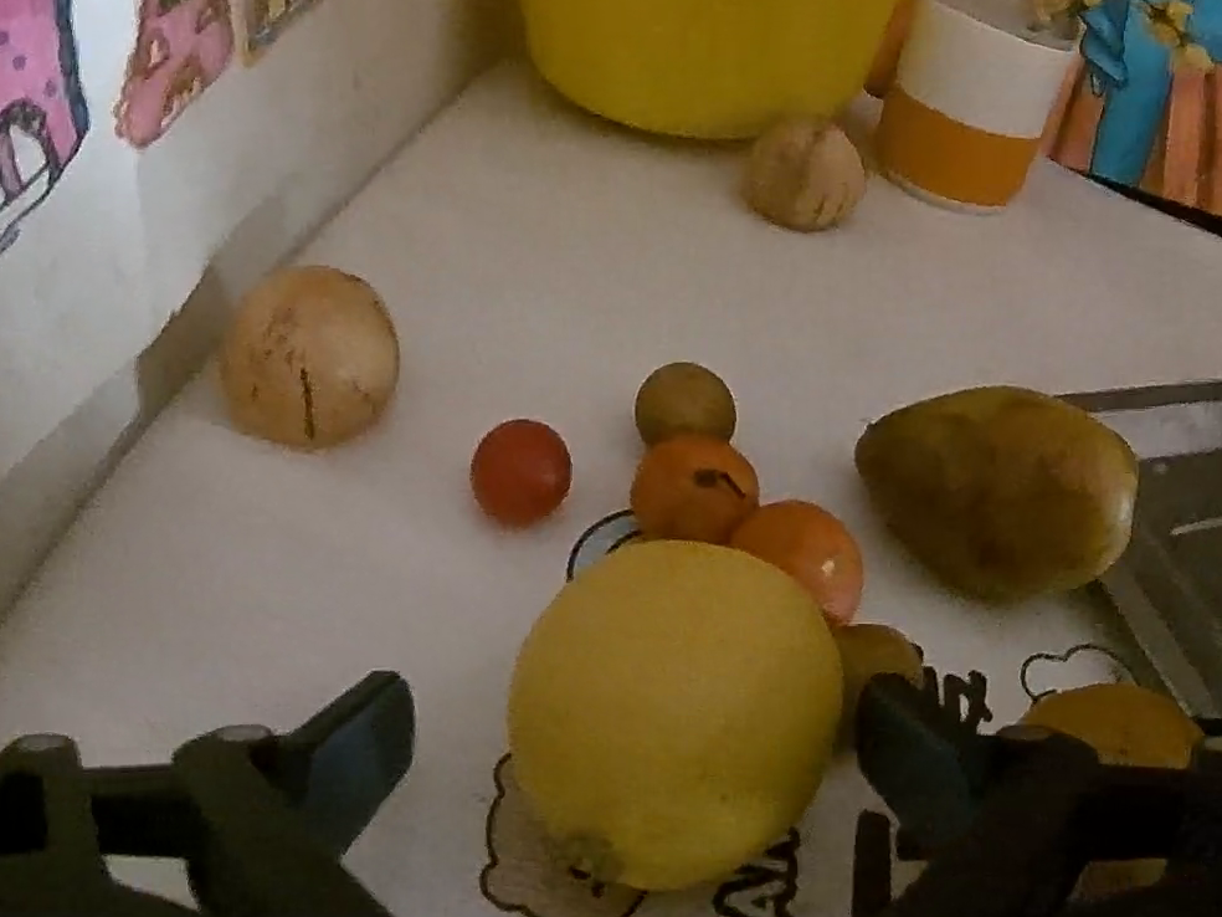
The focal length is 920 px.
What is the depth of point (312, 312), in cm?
20.6
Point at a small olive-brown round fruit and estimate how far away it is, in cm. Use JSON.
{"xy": [679, 395], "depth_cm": 22.7}
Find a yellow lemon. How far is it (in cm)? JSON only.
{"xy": [673, 716], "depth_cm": 12.3}
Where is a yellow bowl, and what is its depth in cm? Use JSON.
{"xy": [666, 47], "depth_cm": 34.0}
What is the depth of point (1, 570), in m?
0.166
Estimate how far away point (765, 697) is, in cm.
12.7
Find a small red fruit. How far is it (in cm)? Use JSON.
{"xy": [520, 469], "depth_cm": 20.7}
